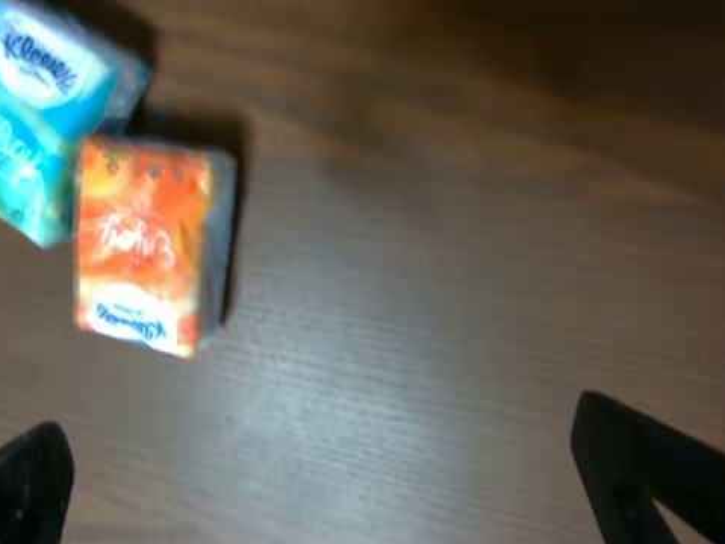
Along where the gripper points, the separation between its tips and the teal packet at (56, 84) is 105 millimeters.
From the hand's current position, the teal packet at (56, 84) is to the left.
